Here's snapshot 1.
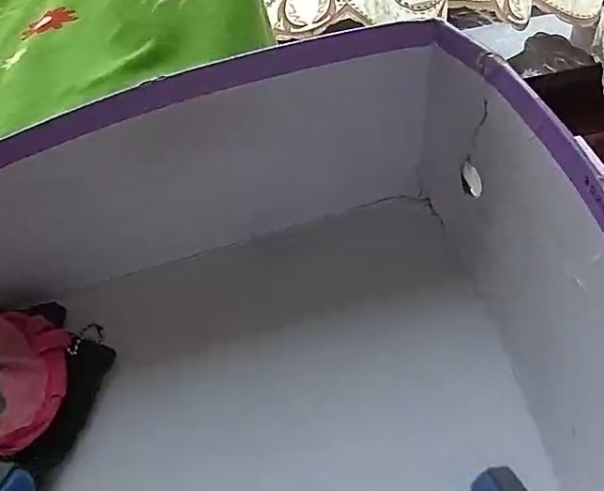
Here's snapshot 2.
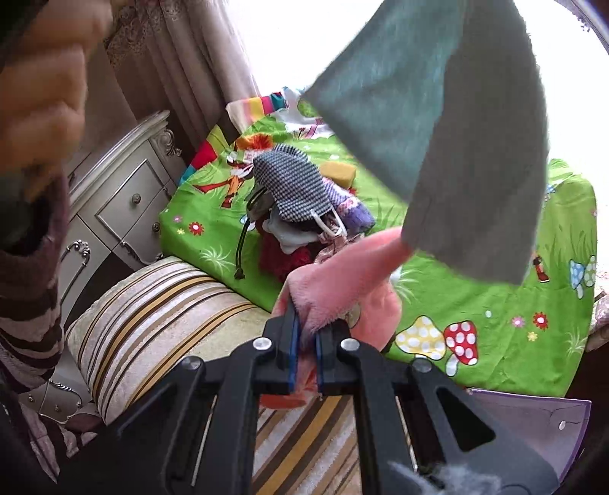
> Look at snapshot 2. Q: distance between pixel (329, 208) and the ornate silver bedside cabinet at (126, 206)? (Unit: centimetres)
Approximately 53.7 cm
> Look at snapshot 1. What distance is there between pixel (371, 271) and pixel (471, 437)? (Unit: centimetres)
Approximately 9.9 cm
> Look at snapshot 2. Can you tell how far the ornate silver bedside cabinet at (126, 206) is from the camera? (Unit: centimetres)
Approximately 47.3 cm
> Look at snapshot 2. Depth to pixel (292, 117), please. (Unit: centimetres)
Approximately 65.0 cm
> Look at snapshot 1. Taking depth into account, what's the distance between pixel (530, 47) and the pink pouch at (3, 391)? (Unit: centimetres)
Approximately 111.9 cm
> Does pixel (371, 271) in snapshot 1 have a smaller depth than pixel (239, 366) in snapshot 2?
No
